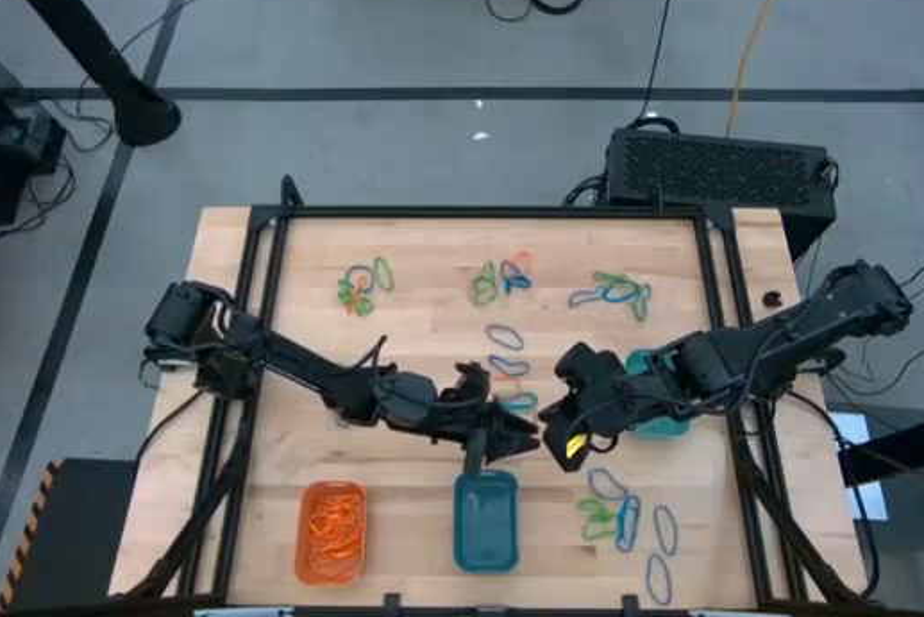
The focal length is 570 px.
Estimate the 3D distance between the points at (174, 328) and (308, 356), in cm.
15.6
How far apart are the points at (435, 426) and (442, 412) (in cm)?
2.2
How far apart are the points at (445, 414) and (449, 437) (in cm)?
3.3
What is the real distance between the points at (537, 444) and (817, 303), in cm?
38.0
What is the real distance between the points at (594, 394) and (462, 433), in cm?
22.4
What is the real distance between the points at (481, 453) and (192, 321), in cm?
38.2
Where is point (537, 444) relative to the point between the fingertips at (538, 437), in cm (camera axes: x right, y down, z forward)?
-0.5, 0.4, -2.3
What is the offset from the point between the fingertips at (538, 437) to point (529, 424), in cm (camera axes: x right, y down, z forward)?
-1.1, -1.4, 1.6
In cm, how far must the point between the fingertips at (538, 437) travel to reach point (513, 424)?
4.1
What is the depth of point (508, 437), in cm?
75.3
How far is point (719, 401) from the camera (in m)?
0.608
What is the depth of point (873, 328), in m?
0.650
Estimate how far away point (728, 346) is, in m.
0.612
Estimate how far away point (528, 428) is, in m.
0.809
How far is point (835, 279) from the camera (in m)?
0.684
